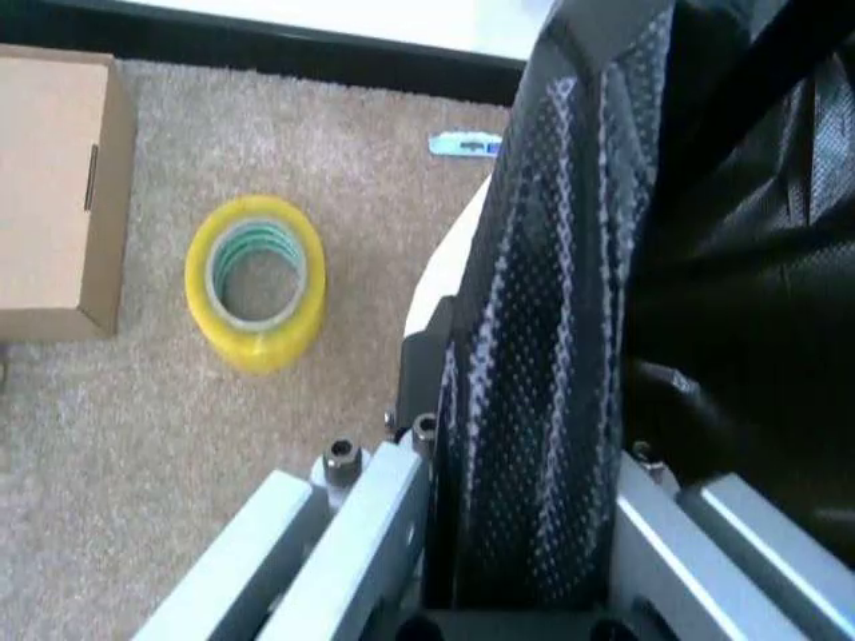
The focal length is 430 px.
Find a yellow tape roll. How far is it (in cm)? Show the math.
Position in the image: (254, 223)
Opposite edges: (185, 284), (325, 284)
Size in the image = 325 − 185 = 140 px
True size ≈ 12.0 cm
Distance = focal length × true size / size in the image = 430 × 12.0 / 140 = 36.9 cm
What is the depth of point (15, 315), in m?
0.327
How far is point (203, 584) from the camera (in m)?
0.062
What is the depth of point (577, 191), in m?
0.075
